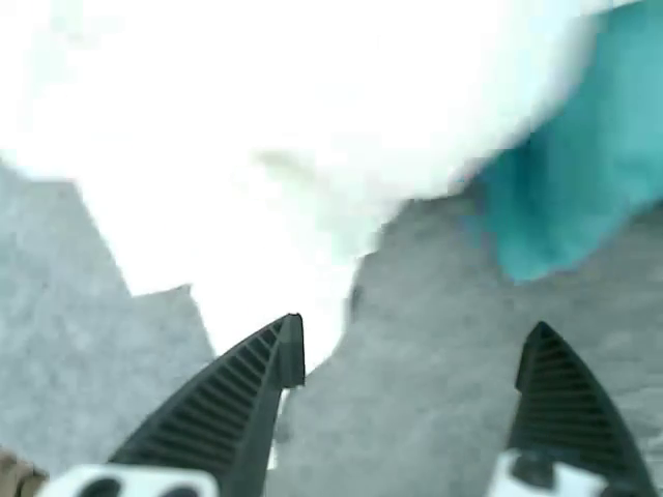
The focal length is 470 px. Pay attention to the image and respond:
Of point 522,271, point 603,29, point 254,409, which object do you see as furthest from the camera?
point 522,271

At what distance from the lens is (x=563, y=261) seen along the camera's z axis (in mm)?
198

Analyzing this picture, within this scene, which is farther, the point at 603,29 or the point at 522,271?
the point at 522,271

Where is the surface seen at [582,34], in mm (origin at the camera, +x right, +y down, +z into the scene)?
(80, -65, 145)

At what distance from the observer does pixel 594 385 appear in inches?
3.69

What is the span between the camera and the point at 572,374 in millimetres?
98

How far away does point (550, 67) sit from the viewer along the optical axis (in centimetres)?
15.3

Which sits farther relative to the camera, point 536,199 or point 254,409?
point 536,199

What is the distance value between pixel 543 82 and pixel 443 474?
23.7 cm

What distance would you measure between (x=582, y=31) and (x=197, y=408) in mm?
152

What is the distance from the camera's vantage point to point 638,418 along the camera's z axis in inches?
10.17

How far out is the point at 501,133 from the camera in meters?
0.174

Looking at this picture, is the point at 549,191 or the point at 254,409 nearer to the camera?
the point at 254,409

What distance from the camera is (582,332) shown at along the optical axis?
0.747 feet

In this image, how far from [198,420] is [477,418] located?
0.214 m

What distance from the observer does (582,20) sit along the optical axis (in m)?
0.143

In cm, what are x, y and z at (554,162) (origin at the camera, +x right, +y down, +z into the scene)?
(8.6, -3.1, 17.6)

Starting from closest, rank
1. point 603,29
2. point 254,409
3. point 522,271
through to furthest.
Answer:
point 254,409
point 603,29
point 522,271

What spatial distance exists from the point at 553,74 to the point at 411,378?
16.1 centimetres

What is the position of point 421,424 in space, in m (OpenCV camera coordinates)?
(0.056, 0.101, 0.268)

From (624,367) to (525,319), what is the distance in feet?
0.200

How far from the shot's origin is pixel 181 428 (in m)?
0.089

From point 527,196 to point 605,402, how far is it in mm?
118
